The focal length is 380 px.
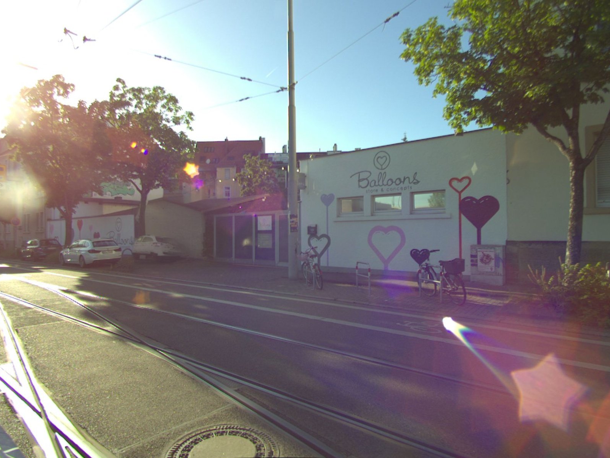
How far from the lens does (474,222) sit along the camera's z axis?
11022 millimetres

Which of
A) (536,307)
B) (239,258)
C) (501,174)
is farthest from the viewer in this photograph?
(239,258)

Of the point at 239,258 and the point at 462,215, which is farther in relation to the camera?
the point at 239,258

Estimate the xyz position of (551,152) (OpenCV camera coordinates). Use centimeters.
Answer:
(616, -186, 996)

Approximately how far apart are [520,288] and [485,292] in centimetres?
122

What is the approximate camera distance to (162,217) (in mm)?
20864

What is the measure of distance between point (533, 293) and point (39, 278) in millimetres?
15971

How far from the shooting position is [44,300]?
895cm

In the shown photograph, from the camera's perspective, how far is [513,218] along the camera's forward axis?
10442 mm

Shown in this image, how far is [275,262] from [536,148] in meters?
9.86

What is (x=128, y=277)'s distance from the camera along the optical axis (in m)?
15.3

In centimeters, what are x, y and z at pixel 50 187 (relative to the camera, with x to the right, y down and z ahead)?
(-1581, -252, 2270)

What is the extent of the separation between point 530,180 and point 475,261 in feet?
7.94

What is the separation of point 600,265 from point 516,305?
1.57m

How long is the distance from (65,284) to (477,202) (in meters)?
12.9

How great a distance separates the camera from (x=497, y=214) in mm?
10673

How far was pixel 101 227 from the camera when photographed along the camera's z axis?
2560cm

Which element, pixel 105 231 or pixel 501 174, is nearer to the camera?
pixel 501 174

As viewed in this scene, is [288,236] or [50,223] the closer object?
[288,236]

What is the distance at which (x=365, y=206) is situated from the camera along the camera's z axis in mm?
13093

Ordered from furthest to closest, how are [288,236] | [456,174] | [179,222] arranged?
[179,222], [288,236], [456,174]

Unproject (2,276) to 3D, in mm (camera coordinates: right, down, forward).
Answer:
(-12171, 1842, 14598)

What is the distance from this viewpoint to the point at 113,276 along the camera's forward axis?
15.1 m
